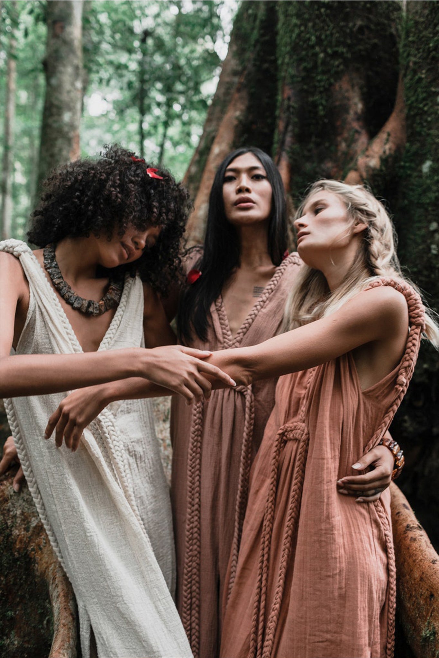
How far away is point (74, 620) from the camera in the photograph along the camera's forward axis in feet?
8.00

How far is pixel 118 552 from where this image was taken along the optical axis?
8.03 feet

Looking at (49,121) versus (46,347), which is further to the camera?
(49,121)

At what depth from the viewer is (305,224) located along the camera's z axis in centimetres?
264

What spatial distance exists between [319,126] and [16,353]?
2.88 meters

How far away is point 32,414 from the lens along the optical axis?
2457 mm

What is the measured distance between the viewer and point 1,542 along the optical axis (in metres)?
2.88

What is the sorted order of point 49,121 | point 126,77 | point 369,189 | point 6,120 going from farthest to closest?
point 6,120
point 126,77
point 49,121
point 369,189

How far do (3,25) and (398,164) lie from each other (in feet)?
20.3

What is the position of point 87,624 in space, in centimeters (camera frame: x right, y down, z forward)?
(-56, 125, 240)

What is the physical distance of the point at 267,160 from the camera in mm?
3262

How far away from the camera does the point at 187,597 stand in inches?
108

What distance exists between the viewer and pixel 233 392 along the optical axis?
287 centimetres

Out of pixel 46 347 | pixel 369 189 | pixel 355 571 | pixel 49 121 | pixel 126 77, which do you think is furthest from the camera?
pixel 126 77

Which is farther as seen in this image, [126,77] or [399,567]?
[126,77]

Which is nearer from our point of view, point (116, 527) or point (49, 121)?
point (116, 527)

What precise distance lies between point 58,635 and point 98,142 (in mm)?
19440

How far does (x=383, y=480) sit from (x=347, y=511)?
189mm

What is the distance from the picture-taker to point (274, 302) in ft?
9.73

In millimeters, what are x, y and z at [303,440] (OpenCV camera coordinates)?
(341, 454, 2312)

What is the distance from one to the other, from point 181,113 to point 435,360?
5704 mm

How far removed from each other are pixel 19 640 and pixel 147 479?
38.4 inches

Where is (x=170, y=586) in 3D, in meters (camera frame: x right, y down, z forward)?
(-0.24, 1.27, 2.80)
